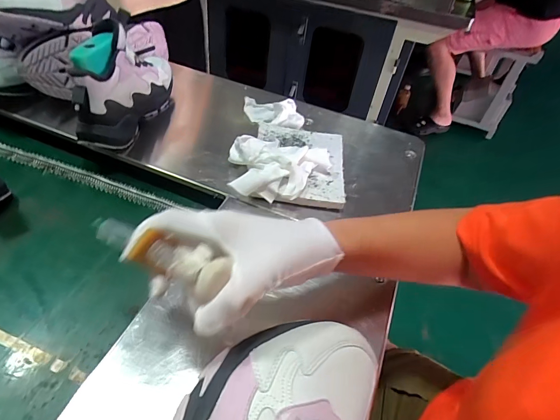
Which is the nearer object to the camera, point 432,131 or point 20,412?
point 20,412

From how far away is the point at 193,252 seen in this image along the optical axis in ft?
0.795

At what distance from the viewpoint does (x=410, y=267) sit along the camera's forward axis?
0.334 m

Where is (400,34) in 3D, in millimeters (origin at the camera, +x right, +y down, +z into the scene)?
(489, -715, 1457)

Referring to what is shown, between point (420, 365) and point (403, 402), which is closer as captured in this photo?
point (403, 402)

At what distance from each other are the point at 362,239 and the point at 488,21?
192.8cm

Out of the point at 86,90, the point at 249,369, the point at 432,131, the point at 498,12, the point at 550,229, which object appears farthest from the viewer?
the point at 432,131

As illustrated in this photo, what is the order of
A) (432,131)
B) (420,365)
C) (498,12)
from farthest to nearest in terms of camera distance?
(432,131)
(498,12)
(420,365)

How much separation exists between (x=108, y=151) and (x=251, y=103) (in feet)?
0.819

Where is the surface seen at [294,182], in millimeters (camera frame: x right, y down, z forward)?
(19, -36, 462)

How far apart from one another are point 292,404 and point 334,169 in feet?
1.121

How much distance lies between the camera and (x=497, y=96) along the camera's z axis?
1.945 m

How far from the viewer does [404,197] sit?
0.522 m

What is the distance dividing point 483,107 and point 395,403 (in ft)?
6.392

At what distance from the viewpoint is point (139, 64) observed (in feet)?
1.701

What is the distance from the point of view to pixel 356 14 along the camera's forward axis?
1442mm

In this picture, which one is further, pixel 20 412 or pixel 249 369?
pixel 20 412

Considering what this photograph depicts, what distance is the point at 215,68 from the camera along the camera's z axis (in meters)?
1.782

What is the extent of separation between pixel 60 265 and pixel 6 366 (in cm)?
12.3

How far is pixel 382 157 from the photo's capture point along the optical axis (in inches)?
22.92

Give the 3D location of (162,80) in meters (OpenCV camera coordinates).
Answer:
(-0.193, -0.213, 0.572)

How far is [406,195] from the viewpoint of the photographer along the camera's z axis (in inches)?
20.64

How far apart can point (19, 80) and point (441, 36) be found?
1.387 m
